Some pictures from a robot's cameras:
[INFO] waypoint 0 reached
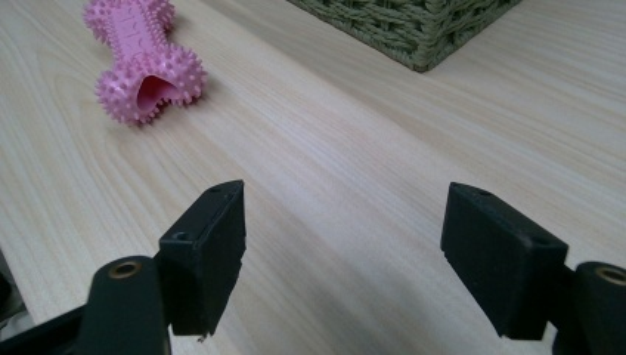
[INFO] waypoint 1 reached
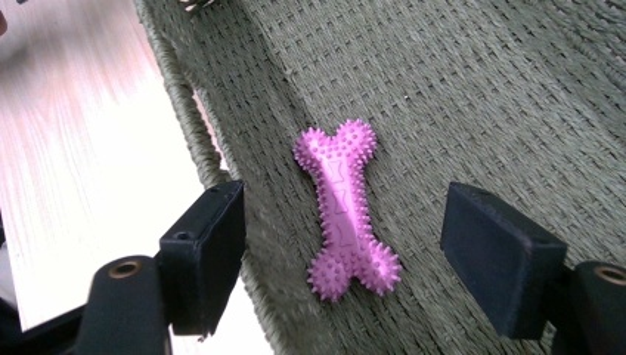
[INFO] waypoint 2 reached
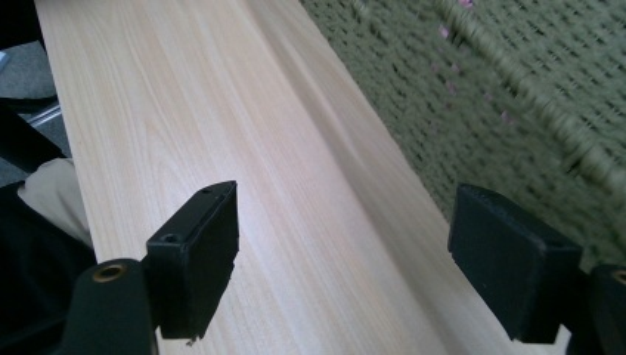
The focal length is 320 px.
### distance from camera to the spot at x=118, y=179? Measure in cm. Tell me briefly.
Maybe 25 cm.

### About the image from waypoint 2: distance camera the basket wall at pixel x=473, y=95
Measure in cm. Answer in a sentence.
The basket wall at pixel x=473, y=95 sits about 12 cm away.

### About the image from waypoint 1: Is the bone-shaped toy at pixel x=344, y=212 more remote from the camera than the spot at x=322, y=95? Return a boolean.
False

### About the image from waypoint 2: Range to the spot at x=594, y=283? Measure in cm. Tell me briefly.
Somewhere near 6 cm.

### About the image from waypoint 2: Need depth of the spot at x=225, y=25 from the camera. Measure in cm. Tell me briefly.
29 cm.

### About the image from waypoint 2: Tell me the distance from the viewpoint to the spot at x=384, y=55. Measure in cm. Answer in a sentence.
The camera is 17 cm from the spot at x=384, y=55.

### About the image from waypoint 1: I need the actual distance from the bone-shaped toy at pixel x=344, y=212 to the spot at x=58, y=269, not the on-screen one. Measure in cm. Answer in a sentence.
It's about 25 cm.

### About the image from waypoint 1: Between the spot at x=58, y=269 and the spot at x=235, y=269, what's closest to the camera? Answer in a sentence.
I'd say the spot at x=235, y=269.

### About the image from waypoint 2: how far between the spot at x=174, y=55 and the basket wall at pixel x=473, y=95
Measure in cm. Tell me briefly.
Just about 27 cm.

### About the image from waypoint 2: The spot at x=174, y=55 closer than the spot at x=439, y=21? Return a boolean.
False

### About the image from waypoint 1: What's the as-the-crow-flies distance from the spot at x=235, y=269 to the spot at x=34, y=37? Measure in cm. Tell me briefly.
Close to 45 cm.

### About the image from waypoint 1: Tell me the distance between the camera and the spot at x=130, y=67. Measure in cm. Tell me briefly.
Roughly 32 cm from the viewpoint.

